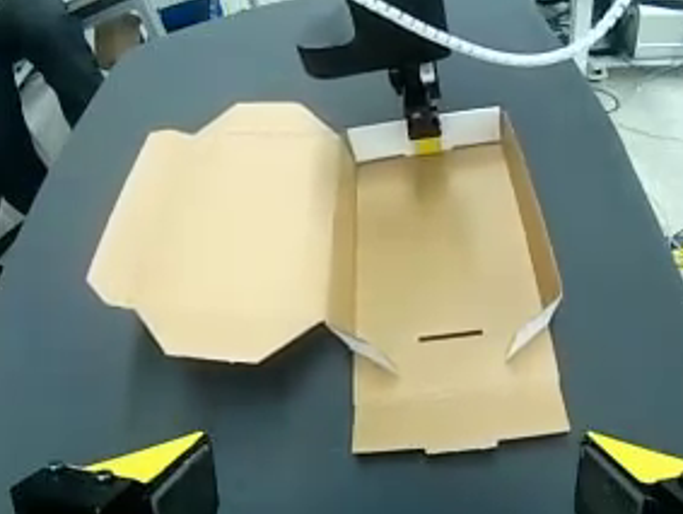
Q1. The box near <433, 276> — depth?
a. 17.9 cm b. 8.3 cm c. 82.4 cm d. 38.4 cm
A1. d

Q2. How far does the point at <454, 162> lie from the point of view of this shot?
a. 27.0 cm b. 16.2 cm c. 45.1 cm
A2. c

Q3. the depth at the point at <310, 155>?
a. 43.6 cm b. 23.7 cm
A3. a

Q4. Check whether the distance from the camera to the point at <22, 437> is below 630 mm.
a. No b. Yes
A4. b

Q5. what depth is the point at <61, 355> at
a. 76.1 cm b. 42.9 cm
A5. b

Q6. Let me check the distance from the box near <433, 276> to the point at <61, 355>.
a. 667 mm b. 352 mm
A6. b

